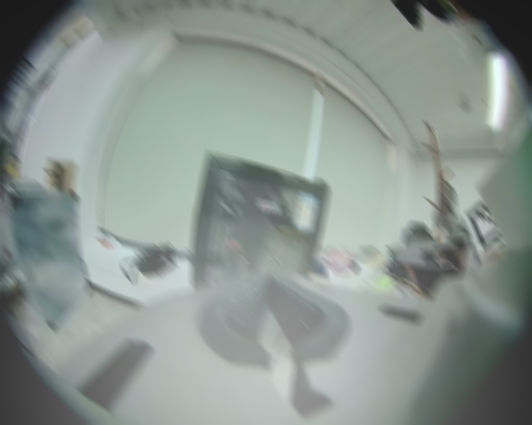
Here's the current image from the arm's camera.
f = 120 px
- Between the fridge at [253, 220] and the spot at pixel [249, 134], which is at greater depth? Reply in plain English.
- The spot at pixel [249, 134], it's more distant.
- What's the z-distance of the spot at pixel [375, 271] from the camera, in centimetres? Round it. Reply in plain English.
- The camera is 130 centimetres from the spot at pixel [375, 271].
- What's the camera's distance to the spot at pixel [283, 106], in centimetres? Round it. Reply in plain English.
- About 93 centimetres from the camera.
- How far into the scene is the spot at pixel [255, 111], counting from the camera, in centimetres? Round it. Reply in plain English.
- 87 centimetres.
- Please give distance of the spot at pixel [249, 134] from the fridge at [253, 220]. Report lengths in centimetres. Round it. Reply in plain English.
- They're about 83 centimetres apart.
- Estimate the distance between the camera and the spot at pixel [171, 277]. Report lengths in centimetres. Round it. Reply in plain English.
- Roughly 63 centimetres from the viewpoint.
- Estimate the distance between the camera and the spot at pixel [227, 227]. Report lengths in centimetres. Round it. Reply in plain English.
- 31 centimetres.
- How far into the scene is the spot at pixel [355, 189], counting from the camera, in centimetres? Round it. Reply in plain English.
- Close to 131 centimetres.
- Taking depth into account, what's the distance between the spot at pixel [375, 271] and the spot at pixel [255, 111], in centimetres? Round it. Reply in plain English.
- The distance is about 234 centimetres.
